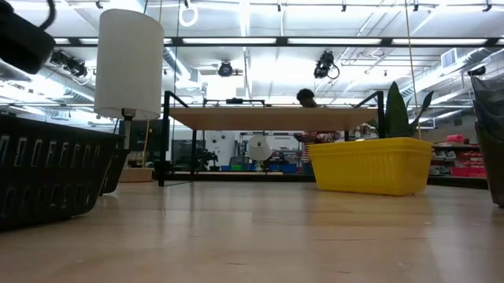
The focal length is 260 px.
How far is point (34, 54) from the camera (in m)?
0.276
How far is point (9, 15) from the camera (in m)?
0.263
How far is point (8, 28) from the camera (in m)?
0.257
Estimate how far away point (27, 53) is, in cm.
27.5
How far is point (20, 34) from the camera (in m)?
0.264
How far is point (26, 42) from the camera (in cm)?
26.6
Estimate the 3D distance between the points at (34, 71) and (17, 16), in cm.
5.6
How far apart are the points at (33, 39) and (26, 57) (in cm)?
2.5
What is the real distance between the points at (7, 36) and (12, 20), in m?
0.018
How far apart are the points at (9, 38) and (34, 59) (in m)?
0.027
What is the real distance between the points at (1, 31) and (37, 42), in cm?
2.8
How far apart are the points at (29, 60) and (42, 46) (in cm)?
2.4
